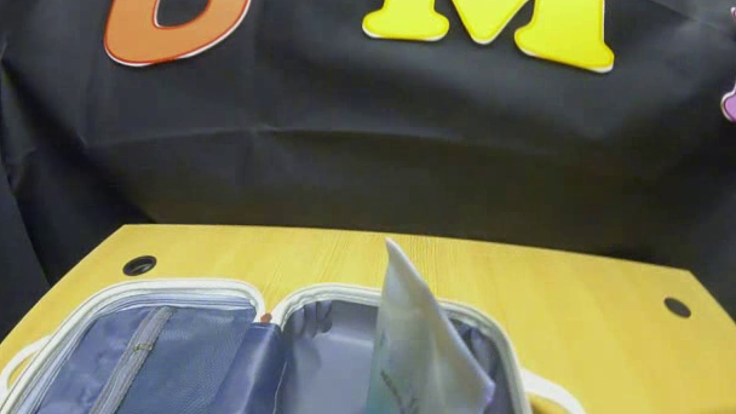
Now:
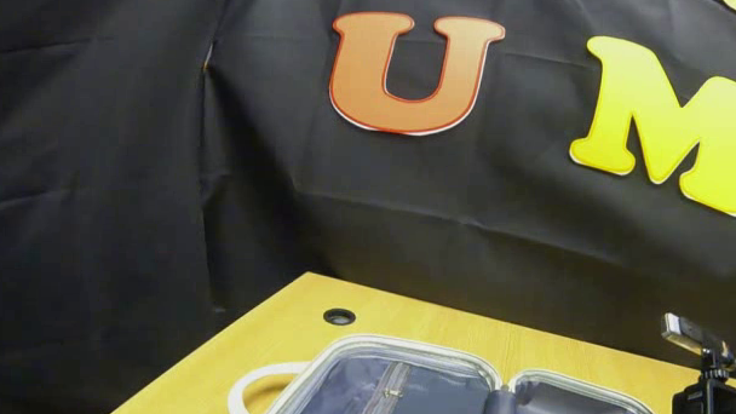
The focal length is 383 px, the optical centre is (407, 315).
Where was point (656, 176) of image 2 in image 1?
[481, 35]
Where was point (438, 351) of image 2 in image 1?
[206, 285]
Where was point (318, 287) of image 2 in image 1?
[130, 238]
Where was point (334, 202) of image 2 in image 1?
[126, 147]
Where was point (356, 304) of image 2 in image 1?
[163, 247]
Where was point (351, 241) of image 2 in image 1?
[152, 182]
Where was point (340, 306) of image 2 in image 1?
[145, 254]
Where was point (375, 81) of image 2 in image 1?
[147, 19]
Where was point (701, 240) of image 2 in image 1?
[556, 100]
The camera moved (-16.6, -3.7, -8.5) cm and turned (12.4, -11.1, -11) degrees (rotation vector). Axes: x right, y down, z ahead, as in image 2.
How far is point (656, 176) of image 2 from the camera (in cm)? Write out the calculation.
Same point in image 1: (481, 35)
Lens distortion: too large to triangulate
Depth: about 49.0 cm
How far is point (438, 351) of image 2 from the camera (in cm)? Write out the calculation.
Same point in image 1: (206, 285)
Lens distortion: too large to triangulate
Depth: about 45.1 cm
